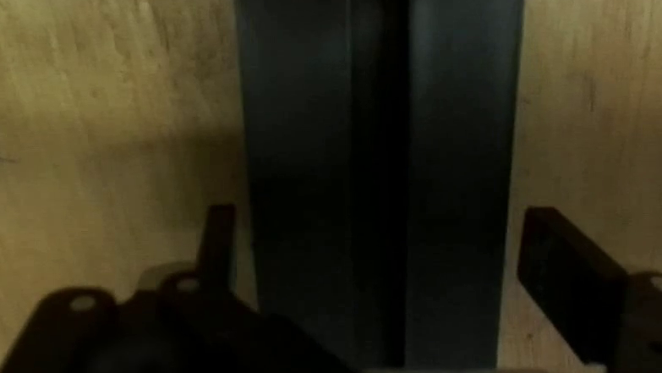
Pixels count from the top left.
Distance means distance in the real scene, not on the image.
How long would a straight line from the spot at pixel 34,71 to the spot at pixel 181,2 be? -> approx. 0.045 m
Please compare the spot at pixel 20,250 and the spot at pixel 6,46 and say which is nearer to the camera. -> the spot at pixel 6,46
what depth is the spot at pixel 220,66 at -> approx. 0.165 m
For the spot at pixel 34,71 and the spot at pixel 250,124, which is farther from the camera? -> the spot at pixel 34,71
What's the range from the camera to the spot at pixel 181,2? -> approx. 0.157 m
